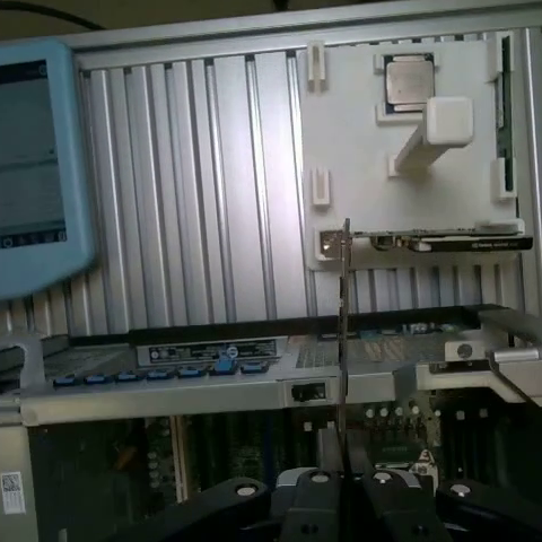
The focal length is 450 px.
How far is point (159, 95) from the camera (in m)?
0.42
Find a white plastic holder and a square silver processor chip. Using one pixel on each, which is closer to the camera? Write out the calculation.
White plastic holder: pixel (443, 130), depth ≈ 26.9 cm
Square silver processor chip: pixel (408, 72), depth ≈ 39.4 cm
Depths: 26.9 < 39.4
Closer to the camera: white plastic holder
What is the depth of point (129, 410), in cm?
26.3
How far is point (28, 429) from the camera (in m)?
0.27
